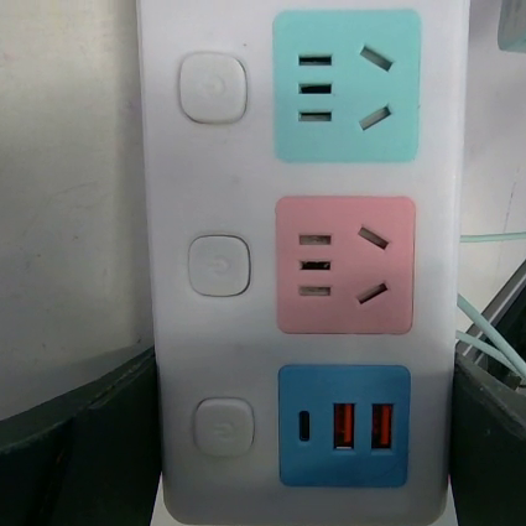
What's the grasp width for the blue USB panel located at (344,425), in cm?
Approximately 3.2cm
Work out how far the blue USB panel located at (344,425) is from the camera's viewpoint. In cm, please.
Approximately 12.2cm
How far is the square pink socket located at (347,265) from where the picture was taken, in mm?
Approximately 115mm
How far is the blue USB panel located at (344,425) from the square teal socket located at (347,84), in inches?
Approximately 3.2in
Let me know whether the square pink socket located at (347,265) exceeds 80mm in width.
No
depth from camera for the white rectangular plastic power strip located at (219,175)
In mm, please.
Approximately 113mm
